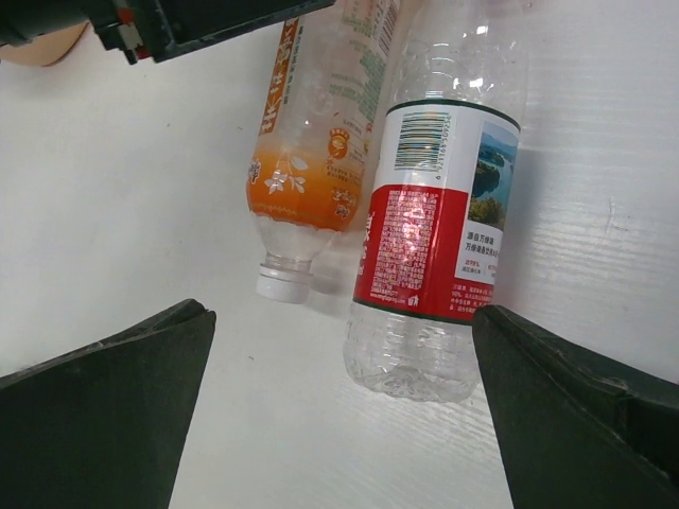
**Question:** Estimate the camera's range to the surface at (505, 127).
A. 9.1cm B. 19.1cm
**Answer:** B.

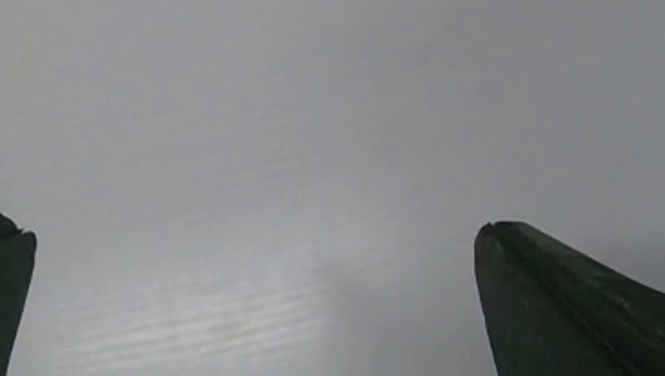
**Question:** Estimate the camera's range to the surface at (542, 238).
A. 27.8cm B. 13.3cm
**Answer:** B.

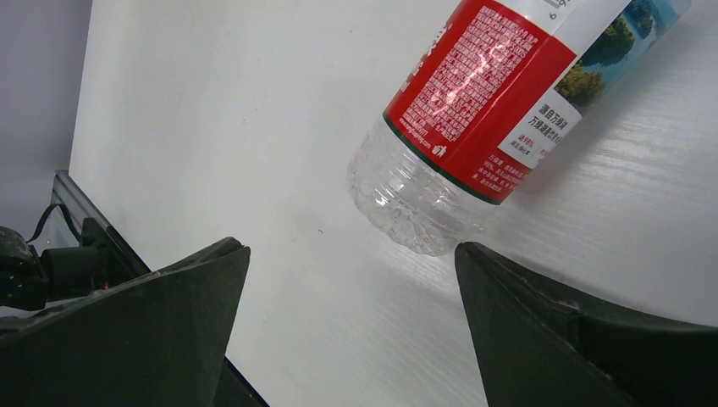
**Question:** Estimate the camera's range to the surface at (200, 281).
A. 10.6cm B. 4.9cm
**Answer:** A.

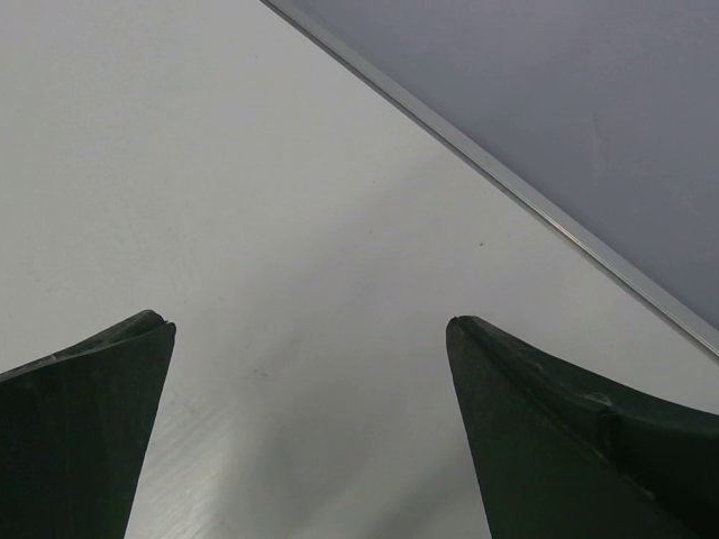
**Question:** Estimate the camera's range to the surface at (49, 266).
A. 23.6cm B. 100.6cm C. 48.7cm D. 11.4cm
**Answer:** A.

